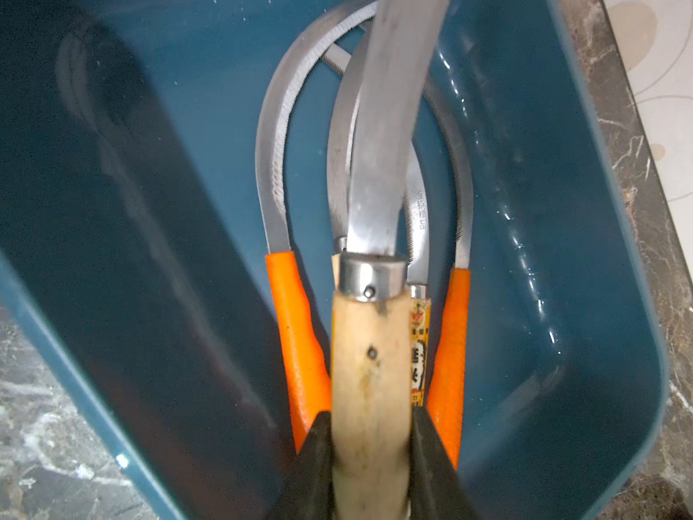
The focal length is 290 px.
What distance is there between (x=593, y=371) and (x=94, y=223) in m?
0.304

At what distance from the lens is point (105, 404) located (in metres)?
0.102

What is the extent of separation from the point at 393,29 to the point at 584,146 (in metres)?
0.151

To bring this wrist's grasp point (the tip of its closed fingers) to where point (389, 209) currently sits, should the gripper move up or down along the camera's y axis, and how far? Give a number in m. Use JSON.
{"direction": "up", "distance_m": 0.061}

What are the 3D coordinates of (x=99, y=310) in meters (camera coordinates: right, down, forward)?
(-0.091, 0.018, 0.116)

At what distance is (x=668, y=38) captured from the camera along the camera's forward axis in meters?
0.233

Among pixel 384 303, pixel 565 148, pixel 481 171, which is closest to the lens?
pixel 384 303

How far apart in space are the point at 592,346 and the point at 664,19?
0.278 m

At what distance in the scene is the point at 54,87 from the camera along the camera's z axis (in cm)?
14.2

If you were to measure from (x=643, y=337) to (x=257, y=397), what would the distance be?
235 mm

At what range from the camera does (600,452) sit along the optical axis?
168mm

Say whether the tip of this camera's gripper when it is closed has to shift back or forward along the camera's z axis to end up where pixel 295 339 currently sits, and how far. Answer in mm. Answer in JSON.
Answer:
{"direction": "forward", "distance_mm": 72}

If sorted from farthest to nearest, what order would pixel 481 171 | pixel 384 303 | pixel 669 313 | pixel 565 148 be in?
pixel 669 313 → pixel 481 171 → pixel 565 148 → pixel 384 303

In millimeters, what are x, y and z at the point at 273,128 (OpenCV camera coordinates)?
(-41, -70, 169)

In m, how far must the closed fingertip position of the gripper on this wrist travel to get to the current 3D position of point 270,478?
0.102

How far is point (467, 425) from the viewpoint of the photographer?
0.669ft

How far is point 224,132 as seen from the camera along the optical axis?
0.169 meters

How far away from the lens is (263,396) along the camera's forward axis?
0.171m

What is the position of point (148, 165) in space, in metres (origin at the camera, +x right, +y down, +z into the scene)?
(-0.102, -0.046, 0.160)

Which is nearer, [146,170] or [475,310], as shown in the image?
[146,170]

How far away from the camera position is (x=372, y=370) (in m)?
0.066

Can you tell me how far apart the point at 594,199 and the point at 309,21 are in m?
0.195

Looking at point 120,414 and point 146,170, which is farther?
point 146,170

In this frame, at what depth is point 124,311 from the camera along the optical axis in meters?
0.127

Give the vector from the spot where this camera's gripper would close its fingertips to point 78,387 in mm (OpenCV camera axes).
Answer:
(-94, -13, 5)

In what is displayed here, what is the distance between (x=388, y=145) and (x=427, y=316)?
132 millimetres

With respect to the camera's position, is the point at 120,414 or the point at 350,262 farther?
the point at 120,414
